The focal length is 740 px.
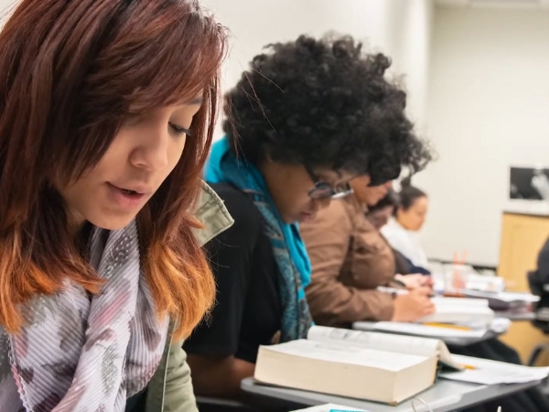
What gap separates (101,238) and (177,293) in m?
0.16

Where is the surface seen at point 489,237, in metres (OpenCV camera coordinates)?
(2.20, 0.32, 7.49)

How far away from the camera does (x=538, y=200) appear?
6722 millimetres

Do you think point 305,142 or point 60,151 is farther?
point 305,142

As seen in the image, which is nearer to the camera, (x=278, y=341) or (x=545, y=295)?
(x=278, y=341)

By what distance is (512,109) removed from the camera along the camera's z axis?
7515 millimetres

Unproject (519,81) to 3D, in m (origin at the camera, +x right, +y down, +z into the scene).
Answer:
(2.51, -1.27, 7.50)

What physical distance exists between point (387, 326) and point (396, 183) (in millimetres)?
3209

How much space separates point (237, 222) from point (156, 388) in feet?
1.67

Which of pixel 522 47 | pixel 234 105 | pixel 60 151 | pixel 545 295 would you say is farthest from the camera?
pixel 522 47

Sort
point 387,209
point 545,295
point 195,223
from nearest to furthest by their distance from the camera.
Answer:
point 195,223, point 387,209, point 545,295

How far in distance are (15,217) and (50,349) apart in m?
0.18

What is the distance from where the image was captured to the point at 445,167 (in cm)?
767

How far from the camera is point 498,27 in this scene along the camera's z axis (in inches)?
297

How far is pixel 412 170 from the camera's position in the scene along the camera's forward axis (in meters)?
2.14

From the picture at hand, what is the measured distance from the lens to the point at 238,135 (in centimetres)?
192

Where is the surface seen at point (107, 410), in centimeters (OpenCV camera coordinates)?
(-23, 28, 104)

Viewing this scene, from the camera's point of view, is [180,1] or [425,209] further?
[425,209]

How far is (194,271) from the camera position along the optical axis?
4.09 feet

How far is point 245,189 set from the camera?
1.85 metres

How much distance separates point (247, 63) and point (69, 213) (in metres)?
1.39

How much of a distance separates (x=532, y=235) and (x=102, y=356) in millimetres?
5196

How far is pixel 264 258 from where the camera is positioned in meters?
1.80
